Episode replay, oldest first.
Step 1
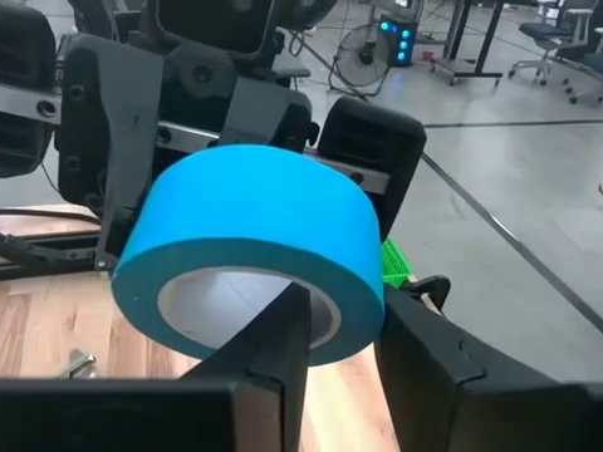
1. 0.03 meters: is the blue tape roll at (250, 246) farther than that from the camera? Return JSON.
{"result": true}
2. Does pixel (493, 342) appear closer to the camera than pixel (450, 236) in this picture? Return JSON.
{"result": true}
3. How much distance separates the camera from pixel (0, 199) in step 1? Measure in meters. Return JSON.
{"result_m": 2.11}
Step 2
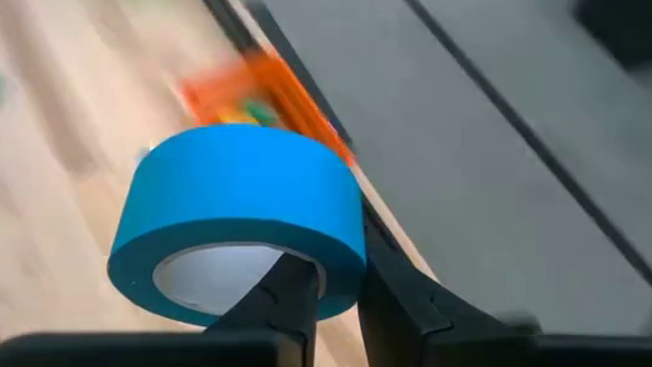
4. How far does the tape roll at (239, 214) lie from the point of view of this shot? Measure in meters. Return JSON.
{"result_m": 0.07}
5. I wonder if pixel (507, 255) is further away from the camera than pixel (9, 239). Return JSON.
{"result": true}
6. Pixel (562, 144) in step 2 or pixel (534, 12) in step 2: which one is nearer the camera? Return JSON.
{"result": "pixel (562, 144) in step 2"}
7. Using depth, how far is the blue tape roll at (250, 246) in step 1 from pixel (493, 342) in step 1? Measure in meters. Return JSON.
{"result_m": 1.83}
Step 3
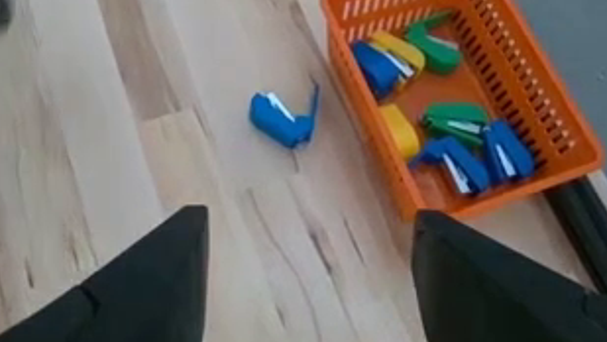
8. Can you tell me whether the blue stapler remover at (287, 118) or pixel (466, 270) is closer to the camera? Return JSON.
{"result": "pixel (466, 270)"}
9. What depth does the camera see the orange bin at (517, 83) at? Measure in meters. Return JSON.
{"result_m": 0.40}
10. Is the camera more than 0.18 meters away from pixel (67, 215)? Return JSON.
{"result": true}
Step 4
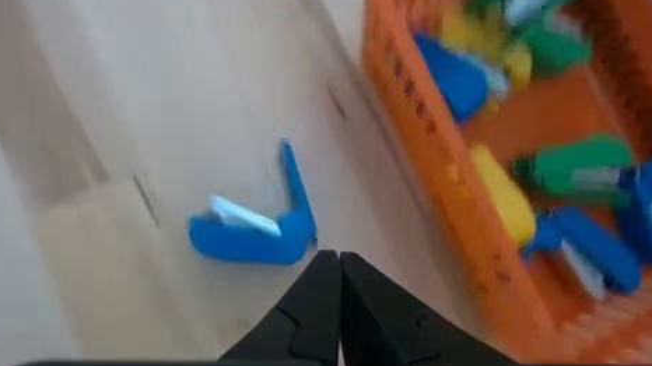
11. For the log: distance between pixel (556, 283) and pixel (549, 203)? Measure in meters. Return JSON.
{"result_m": 0.03}
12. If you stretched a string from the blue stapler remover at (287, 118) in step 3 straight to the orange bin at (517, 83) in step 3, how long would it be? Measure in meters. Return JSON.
{"result_m": 0.14}
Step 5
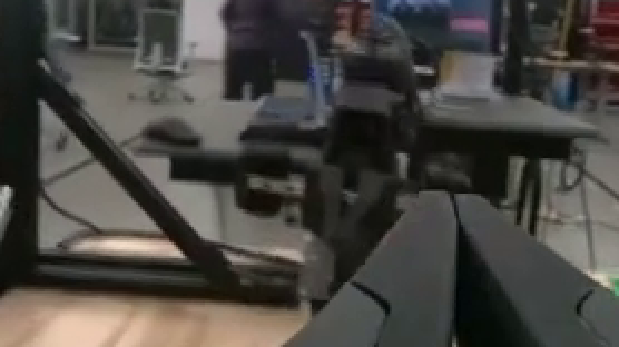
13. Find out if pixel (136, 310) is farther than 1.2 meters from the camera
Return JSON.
{"result": false}
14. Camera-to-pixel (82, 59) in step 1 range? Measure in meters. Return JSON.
{"result_m": 0.13}
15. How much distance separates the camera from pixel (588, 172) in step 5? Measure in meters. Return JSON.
{"result_m": 4.80}
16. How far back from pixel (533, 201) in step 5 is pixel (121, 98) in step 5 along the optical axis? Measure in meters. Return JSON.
{"result_m": 3.71}
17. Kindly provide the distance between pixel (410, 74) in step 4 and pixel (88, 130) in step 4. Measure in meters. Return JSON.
{"result_m": 0.11}
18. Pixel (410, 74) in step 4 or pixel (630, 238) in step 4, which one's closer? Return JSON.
{"result": "pixel (410, 74) in step 4"}
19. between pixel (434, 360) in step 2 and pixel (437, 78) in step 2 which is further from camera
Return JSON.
{"result": "pixel (437, 78) in step 2"}
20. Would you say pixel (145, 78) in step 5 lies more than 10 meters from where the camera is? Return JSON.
{"result": false}
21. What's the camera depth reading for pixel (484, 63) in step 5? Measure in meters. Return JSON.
{"result_m": 1.17}
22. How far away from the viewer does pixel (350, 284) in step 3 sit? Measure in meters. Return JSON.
{"result_m": 0.38}
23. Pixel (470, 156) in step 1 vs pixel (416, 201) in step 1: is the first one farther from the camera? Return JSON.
{"result": true}
